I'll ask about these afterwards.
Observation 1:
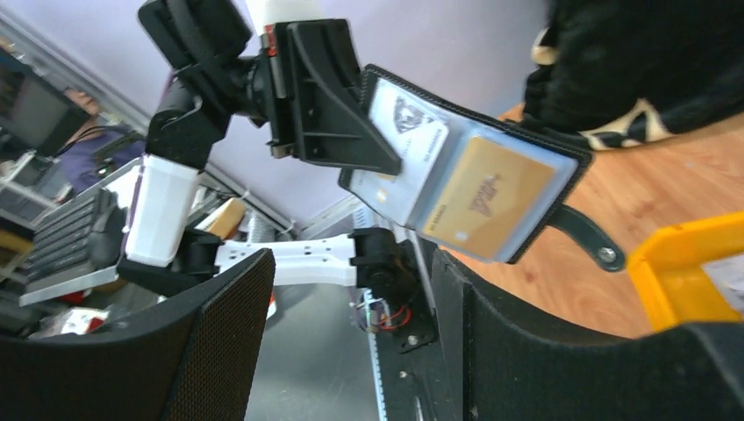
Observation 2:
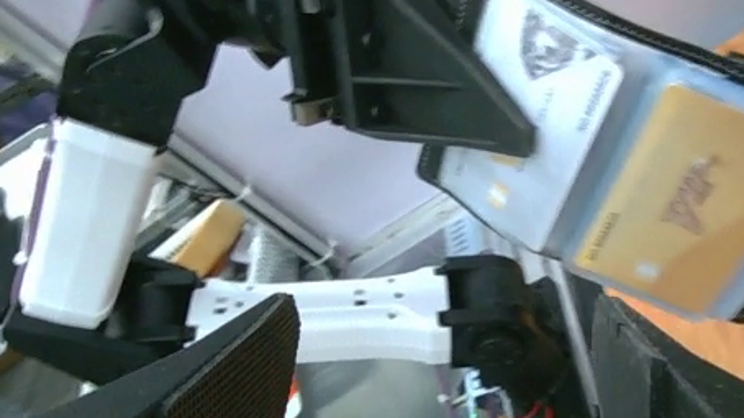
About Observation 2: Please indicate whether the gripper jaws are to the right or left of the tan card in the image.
left
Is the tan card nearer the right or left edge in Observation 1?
right
